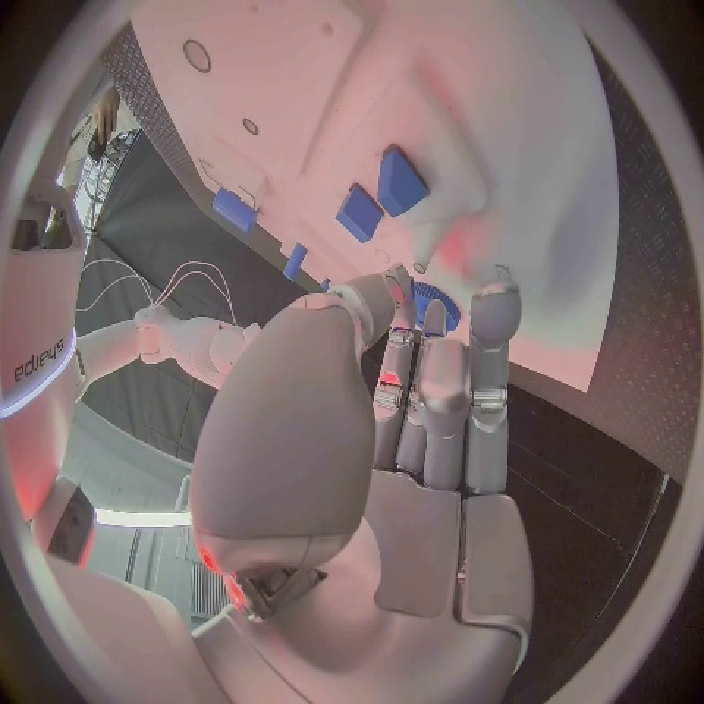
Question: What's the range from the camera to the point at (531, 301)?
A) 0.19 m
B) 0.04 m
C) 0.09 m
Answer: C) 0.09 m

Question: Which is the closer of the two, the point at (404, 182) or the point at (304, 232)?
A) the point at (404, 182)
B) the point at (304, 232)
Answer: A) the point at (404, 182)

Question: How far is it from the point at (531, 301) over to the point at (418, 255)?
A) 0.01 m
B) 0.02 m
C) 0.04 m
D) 0.08 m
Answer: D) 0.08 m

Question: Which one is more in the foreground, the point at (336, 145) or the point at (270, 250)?
A) the point at (270, 250)
B) the point at (336, 145)
Answer: B) the point at (336, 145)

Question: Looking at this photo, would you say the point at (418, 255) is nearer to the camera than the point at (392, 258)?
A) Yes
B) No
Answer: A) Yes

